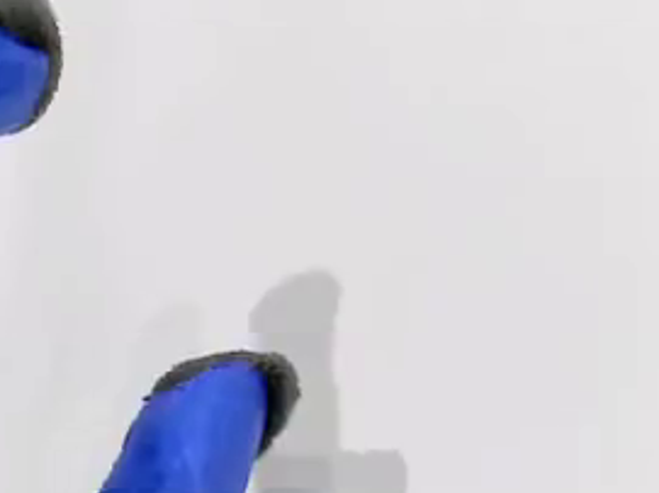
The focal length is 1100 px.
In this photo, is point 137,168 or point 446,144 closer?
point 446,144

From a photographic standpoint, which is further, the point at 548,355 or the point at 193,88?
the point at 193,88

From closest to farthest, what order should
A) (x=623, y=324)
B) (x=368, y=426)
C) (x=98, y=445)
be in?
1. (x=623, y=324)
2. (x=368, y=426)
3. (x=98, y=445)

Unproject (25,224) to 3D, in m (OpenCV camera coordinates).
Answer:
(-0.069, -0.005, 0.251)

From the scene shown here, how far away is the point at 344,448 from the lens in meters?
0.17

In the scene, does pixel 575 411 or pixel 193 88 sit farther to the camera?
pixel 193 88

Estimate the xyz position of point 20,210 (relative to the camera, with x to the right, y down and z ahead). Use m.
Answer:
(-0.071, -0.008, 0.254)

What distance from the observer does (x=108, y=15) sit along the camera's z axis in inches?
9.60

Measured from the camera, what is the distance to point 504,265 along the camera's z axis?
0.499 ft

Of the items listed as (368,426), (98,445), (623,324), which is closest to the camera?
(623,324)

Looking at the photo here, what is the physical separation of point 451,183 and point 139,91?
0.09m

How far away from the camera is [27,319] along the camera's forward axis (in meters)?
0.24

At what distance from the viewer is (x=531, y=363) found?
5.71 inches

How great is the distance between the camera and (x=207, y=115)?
0.686 feet

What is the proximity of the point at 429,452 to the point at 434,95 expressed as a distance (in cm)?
5.4

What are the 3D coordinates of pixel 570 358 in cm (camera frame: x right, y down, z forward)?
(3.1, 1.4, 14.1)

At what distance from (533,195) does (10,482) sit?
0.13m

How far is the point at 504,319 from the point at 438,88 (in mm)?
39

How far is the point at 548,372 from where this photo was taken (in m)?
0.14

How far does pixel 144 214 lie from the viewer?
0.22 m

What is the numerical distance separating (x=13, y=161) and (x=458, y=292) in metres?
0.14

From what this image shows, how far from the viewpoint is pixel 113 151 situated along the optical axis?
0.23 metres

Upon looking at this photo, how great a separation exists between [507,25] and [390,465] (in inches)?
2.61
